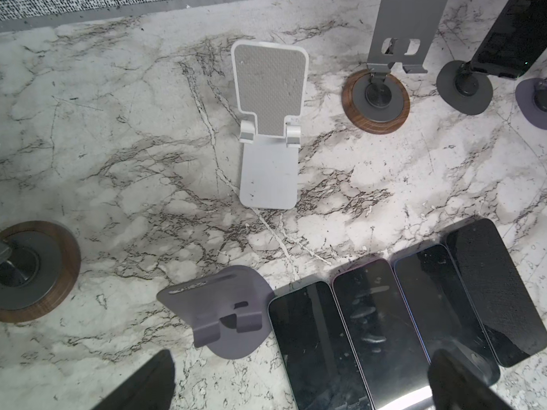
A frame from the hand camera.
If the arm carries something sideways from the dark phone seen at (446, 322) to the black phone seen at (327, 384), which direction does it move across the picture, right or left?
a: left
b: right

a

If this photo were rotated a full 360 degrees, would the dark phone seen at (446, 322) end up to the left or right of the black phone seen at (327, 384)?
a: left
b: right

b

